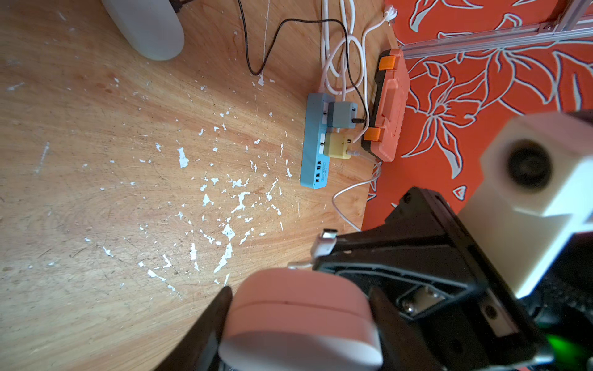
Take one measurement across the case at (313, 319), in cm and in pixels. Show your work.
Actual size ≈ 5.1 cm
Edges: (226, 319), (373, 319)
Apparent size = 373 − 226 = 147 px
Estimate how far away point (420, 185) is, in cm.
71.2
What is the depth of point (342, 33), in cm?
41.3
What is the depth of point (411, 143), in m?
0.74
